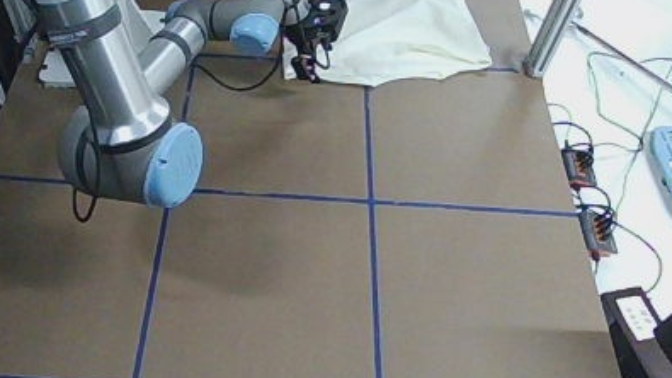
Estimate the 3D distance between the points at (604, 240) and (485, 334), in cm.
39.9
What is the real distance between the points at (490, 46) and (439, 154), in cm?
37.2
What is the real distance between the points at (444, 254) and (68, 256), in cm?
69.8
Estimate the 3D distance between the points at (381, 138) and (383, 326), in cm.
43.2
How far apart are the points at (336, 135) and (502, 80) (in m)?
0.43
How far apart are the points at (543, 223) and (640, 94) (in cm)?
62.0
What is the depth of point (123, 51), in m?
0.75
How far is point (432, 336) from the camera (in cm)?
107.2
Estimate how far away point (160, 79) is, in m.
1.04
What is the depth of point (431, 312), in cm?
109.8
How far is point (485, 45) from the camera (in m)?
1.48
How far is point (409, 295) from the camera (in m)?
1.12
